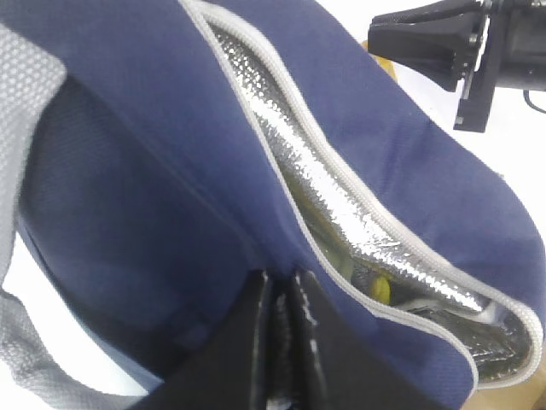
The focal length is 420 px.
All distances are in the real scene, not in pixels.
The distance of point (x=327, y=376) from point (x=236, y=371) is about 0.6 inches.
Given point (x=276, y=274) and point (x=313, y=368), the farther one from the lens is point (x=276, y=274).
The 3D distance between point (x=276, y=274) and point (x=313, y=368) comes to 1.6 inches.
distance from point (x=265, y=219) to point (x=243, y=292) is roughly 0.8 inches
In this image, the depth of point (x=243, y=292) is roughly 4.4 inches.
